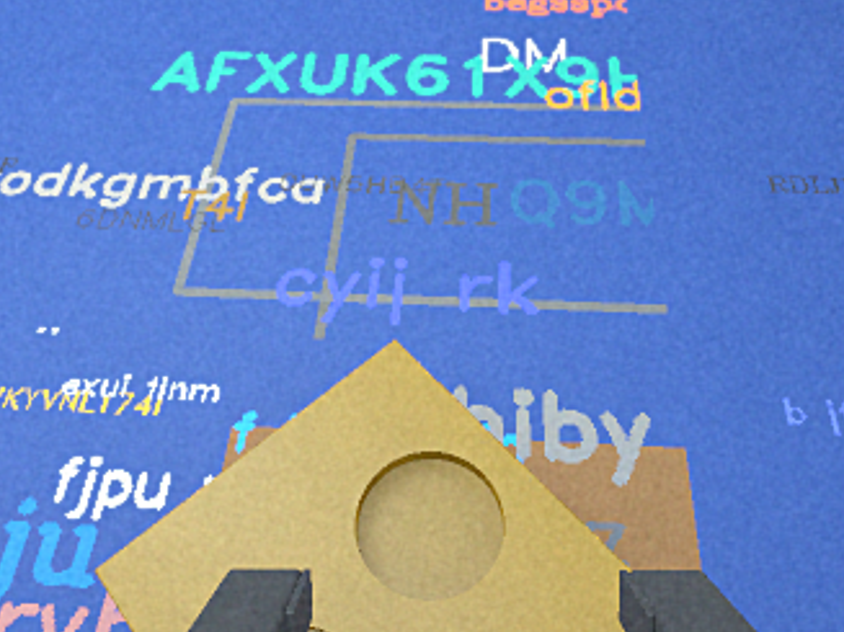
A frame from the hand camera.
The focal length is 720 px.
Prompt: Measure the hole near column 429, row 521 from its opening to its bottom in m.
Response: 0.006

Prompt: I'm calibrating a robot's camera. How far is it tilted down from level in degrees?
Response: 58

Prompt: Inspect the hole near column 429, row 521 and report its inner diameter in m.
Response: 0.039

